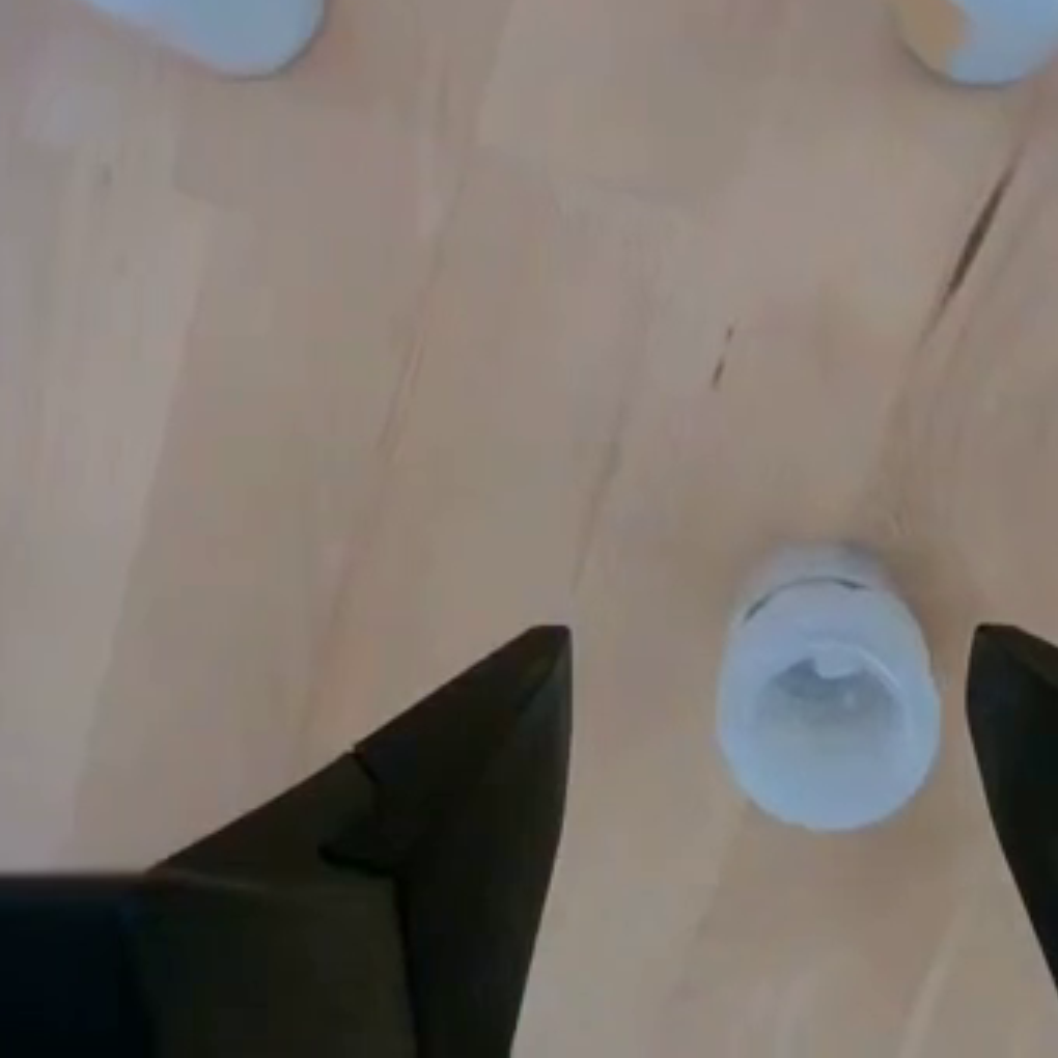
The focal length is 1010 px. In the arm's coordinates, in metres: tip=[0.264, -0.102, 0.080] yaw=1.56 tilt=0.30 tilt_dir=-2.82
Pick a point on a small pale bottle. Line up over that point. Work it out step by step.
Small pale bottle: at (829, 689)
Spot straight below the gripper: (771, 626)
Gap right in the picture ≈ 0.008 m
Gap up in the picture ≈ -0.008 m
Picture right, in the arm's axes = (cos(yaw), sin(yaw)) = (cos(1.56), sin(1.56)) = (0.011, 1.000)
Picture up, in the arm's axes = (-sin(yaw), cos(yaw)) = (-1.000, 0.011)
Move = gap right × picture right + gap up × picture up = 0.008 × (0.011, 1.000) + (-0.008) × (-1.000, 0.011) = (0.008, 0.008) m
Target = tip + move = (0.264, -0.102) + (0.008, 0.008) = (0.272, -0.094) m
Length of the move = √(0.008² + 0.008²) = 0.011 m
Lined up already (within 0.02 m)? 0.011 < 0.02, so yes
